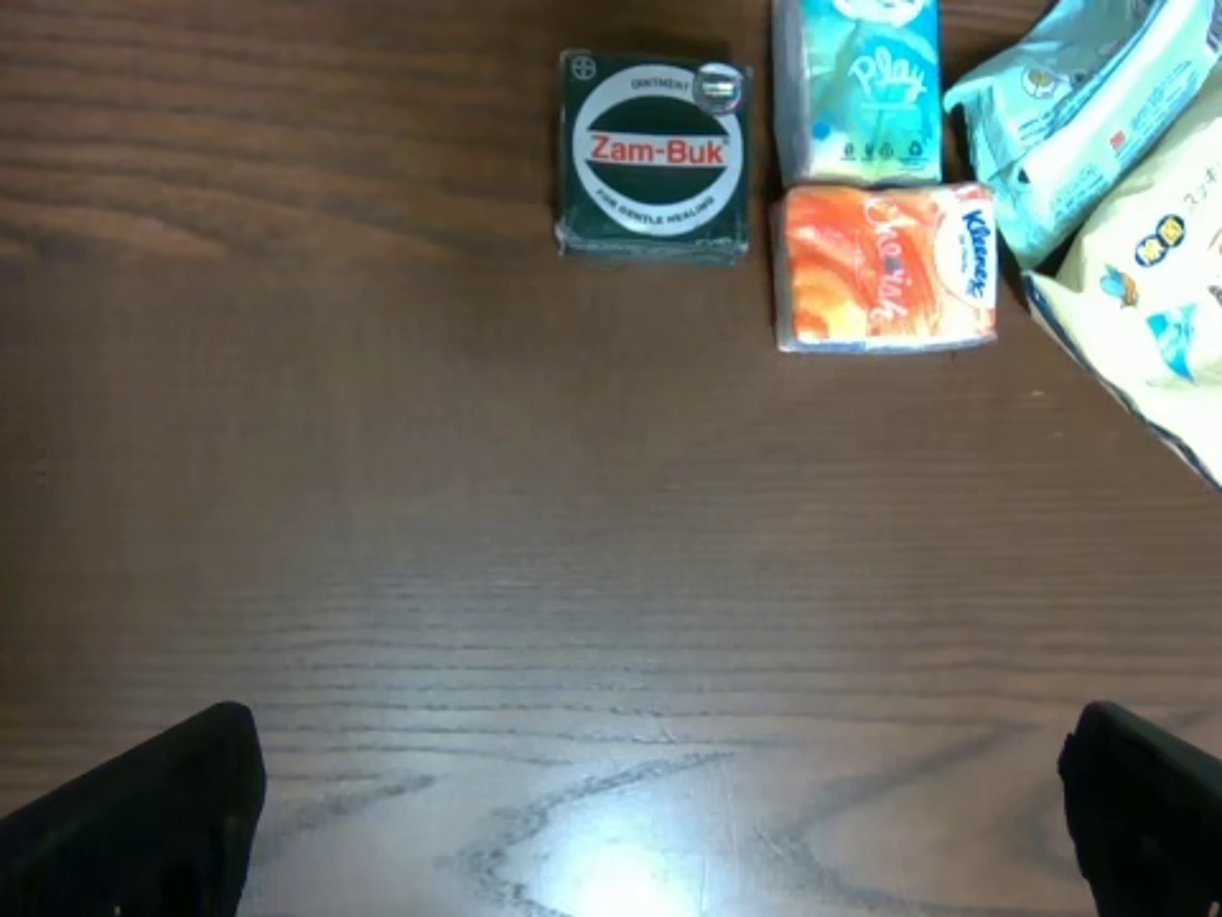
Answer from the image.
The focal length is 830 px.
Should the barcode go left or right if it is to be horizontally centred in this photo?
left
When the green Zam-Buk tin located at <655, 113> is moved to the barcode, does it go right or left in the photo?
right
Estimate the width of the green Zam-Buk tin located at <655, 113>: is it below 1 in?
no
